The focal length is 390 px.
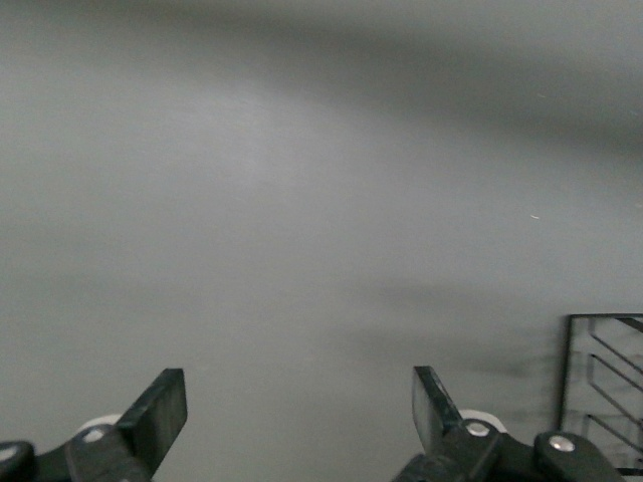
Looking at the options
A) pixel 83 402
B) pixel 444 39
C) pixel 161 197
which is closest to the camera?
pixel 444 39

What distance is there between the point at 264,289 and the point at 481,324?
297mm

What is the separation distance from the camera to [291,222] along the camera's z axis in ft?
1.705

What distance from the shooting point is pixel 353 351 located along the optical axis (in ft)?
1.759

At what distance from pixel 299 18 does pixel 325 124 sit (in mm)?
134

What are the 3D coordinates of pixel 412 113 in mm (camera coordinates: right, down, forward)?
(111, -167, 493)

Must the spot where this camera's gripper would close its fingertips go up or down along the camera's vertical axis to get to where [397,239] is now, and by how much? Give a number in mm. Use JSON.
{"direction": "up", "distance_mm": 70}

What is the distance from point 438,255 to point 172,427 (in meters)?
0.430

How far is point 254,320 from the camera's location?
1.769ft

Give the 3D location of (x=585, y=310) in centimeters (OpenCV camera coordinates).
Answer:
(34.7, 8.7, 51.4)

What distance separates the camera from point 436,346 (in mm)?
528

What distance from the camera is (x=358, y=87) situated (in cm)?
49.4

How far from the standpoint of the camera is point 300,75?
49.6cm

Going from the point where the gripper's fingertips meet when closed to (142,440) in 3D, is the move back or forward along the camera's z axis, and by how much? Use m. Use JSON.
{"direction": "back", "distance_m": 0.048}

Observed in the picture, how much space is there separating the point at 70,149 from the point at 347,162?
1.237ft

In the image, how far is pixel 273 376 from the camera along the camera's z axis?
547 mm

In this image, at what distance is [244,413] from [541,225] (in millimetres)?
480

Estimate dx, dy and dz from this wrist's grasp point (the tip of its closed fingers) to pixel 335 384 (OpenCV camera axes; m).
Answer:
(0.025, 0.132, 0.379)

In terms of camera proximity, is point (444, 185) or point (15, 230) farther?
point (15, 230)

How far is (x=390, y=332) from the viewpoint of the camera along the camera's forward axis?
0.530 m

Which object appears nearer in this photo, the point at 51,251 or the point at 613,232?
the point at 613,232

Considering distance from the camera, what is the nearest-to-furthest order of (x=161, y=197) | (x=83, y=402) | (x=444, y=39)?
(x=444, y=39), (x=161, y=197), (x=83, y=402)

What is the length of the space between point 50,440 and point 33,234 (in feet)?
1.019

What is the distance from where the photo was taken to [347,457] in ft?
1.819

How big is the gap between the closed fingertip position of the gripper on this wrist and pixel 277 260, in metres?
0.369

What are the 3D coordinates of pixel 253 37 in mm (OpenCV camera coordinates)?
(-91, -265, 494)

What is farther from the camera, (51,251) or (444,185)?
(51,251)
